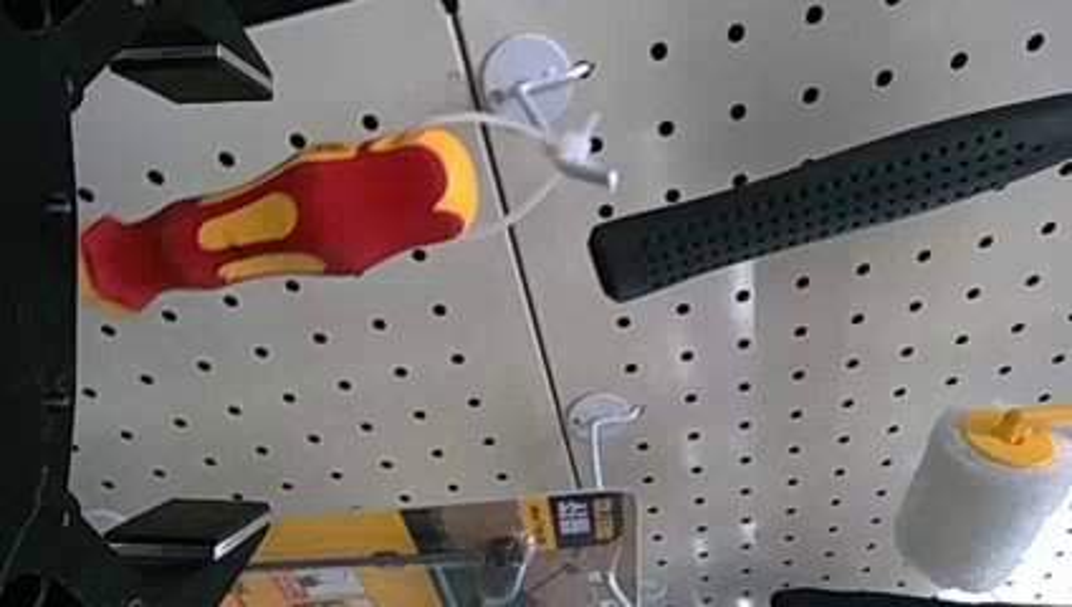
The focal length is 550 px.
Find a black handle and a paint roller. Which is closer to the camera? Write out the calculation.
Black handle: pixel (820, 190), depth: about 14.9 cm
Paint roller: pixel (982, 514), depth: about 19.7 cm
Comparison: 14.9 < 19.7
Answer: black handle
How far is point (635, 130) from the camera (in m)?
0.218
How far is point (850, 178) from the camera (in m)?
0.149
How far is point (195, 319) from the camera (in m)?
0.246
